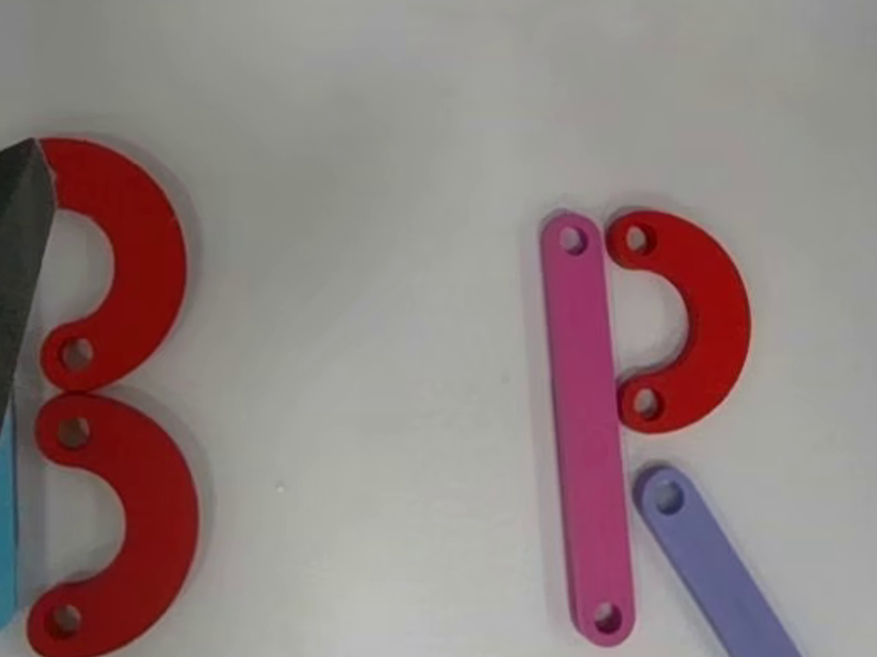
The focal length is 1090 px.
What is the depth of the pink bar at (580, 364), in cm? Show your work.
Actual span ≈ 13.2 cm
Edges: (567, 211), (606, 643)
Span in the image = √((606 - 567)² + (643 - 211)²) = 434 px
Depth = focal length × actual span / span in the image = 1090 × 13.2 / 434 = 33.2 cm
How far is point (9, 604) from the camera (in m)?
0.291
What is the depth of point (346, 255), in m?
0.328
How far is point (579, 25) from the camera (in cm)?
34.9
